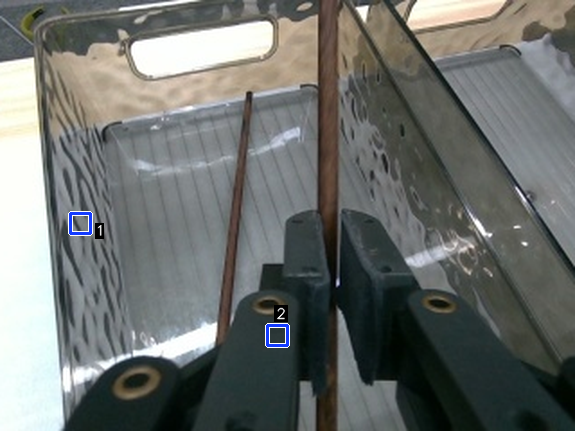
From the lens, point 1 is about 0.165 metres away.
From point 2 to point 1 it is 0.135 metres.
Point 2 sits 0.062 metres from the camera.
